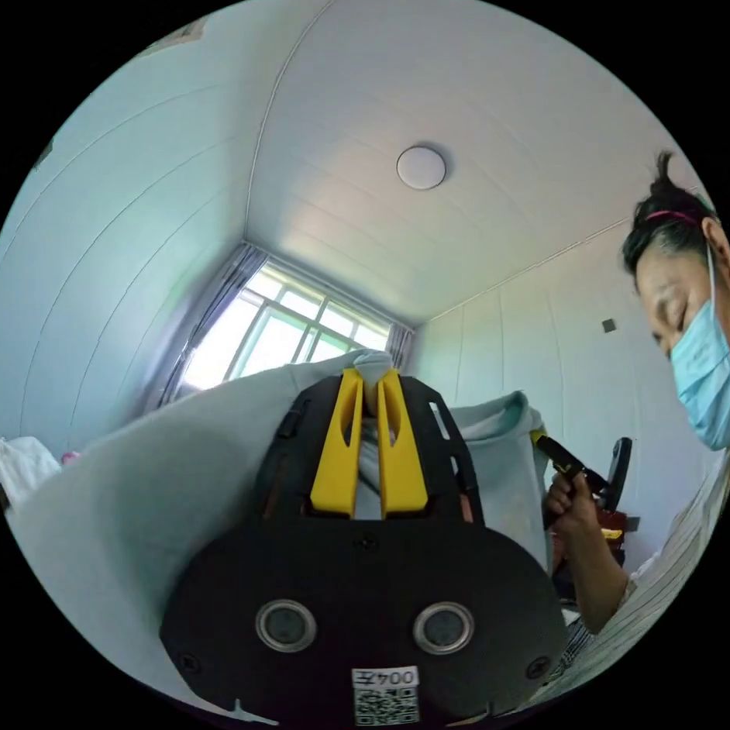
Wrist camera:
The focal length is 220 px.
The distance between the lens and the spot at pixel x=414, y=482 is 0.06m.
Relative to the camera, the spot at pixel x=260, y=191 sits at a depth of 1.81m.
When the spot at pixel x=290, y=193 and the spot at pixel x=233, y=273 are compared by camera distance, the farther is the spot at pixel x=233, y=273.
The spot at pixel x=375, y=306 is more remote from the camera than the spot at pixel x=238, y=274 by 0.77m.
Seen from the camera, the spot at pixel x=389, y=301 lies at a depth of 2.97m.
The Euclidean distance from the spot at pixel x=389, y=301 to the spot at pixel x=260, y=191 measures 2.17m.
